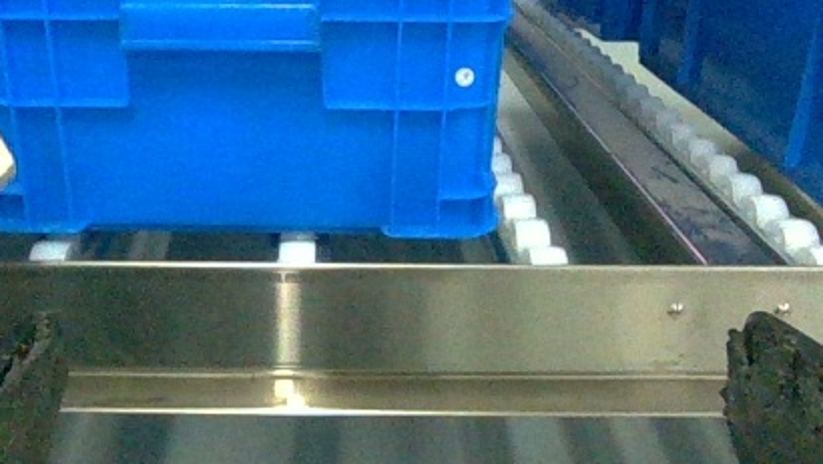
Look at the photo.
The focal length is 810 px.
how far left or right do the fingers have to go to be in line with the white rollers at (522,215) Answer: That's 11.2 centimetres to the right.
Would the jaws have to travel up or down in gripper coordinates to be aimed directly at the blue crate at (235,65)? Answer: It's down in the gripper's frame.
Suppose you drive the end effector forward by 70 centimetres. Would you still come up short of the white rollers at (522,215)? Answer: no
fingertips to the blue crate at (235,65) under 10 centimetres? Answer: no
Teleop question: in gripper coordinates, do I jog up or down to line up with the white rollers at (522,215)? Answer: Move down.
